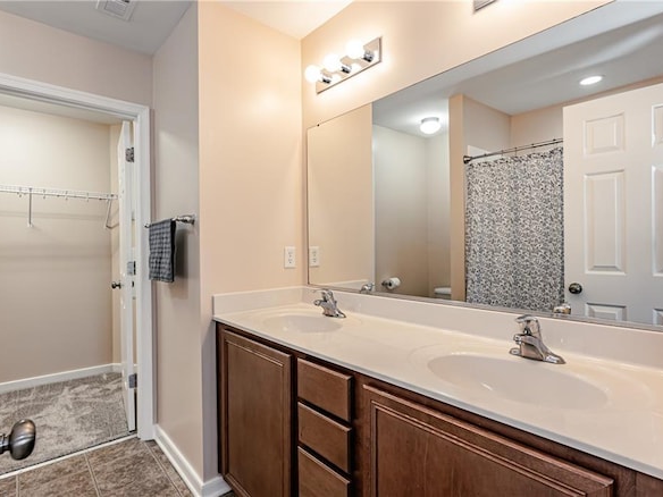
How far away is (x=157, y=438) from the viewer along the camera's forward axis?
222 cm

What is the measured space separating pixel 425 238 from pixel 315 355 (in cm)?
72

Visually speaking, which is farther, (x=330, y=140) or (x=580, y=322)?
(x=330, y=140)

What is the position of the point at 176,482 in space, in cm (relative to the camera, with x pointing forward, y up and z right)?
(185, -120, -80)

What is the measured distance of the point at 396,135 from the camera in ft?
5.62

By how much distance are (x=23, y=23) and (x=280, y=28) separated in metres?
1.32

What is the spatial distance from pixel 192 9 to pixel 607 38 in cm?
173

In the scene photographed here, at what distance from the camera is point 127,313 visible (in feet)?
7.87

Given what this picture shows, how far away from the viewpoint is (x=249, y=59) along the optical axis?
1.89 m

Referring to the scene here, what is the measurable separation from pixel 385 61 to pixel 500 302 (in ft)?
3.86

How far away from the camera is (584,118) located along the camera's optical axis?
3.73 ft

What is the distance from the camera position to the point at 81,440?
2.19 m

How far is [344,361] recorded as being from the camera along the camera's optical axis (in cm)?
110

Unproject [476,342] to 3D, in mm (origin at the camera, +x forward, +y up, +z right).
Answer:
(1281, -327, 505)

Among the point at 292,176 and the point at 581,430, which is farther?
the point at 292,176

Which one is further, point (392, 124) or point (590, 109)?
point (392, 124)

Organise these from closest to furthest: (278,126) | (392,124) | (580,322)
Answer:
(580,322) < (392,124) < (278,126)

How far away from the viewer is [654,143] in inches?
39.0

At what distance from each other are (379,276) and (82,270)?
2.93 metres

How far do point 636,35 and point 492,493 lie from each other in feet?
4.12

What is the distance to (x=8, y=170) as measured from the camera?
2.95 m

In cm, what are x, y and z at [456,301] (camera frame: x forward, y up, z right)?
(144, -21, 49)

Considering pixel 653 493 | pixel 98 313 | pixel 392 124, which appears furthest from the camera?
pixel 98 313
